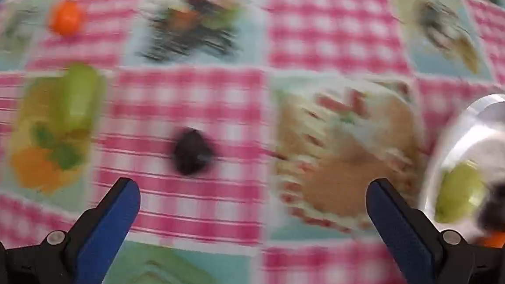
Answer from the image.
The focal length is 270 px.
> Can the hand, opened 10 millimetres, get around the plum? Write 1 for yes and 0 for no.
0
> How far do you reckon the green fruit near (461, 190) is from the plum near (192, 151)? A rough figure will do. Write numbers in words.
one hundred seventy-four millimetres
